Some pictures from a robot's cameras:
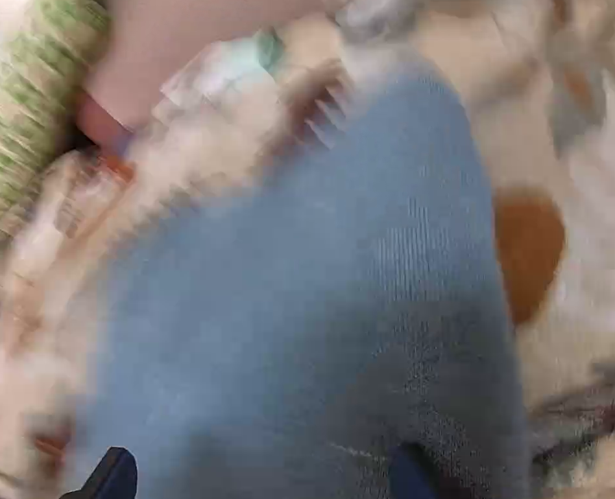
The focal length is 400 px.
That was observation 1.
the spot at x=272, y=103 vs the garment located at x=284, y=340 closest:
the garment located at x=284, y=340
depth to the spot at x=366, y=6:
291 mm
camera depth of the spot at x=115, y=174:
437 mm
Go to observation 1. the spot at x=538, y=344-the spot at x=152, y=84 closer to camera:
the spot at x=538, y=344
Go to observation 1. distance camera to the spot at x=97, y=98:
463 mm
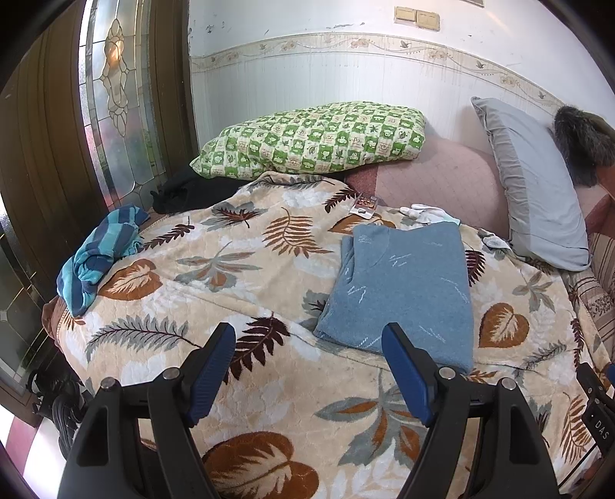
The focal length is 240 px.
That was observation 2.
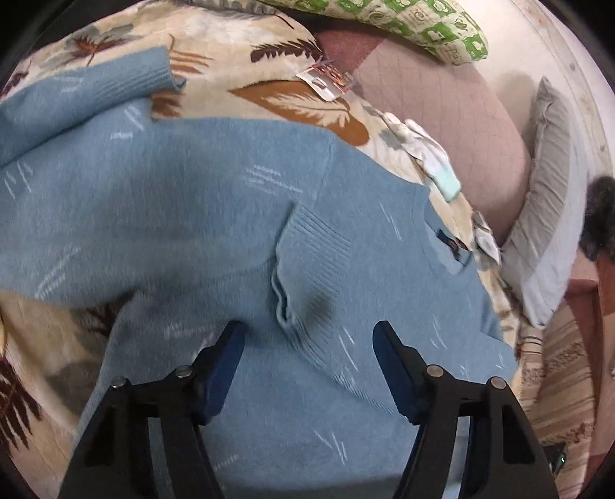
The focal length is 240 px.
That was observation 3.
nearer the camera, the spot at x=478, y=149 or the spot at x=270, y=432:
the spot at x=270, y=432
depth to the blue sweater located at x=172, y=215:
107 mm
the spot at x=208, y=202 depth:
118 mm
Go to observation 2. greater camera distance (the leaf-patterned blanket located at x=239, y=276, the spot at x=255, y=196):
the spot at x=255, y=196
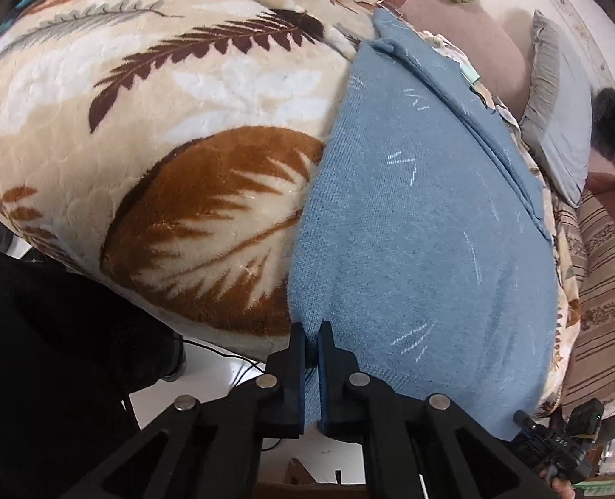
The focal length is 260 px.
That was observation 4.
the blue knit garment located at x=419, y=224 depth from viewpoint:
163 mm
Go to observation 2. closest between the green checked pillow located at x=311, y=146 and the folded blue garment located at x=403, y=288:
the folded blue garment
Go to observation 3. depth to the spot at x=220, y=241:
120 mm
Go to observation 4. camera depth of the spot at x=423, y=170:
178 mm
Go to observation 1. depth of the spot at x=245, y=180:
274 mm
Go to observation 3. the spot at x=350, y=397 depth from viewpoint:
126 mm
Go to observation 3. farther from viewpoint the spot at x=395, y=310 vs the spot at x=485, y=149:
the spot at x=485, y=149
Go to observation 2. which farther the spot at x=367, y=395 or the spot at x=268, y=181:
the spot at x=268, y=181
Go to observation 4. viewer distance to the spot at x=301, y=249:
118 mm
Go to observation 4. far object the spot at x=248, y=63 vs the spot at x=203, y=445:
the spot at x=248, y=63
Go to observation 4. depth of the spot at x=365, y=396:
67 mm
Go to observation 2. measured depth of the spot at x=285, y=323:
313 mm
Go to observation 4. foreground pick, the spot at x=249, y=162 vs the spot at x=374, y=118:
the spot at x=249, y=162
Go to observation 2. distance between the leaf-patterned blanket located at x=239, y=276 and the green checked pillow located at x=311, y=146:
374 mm
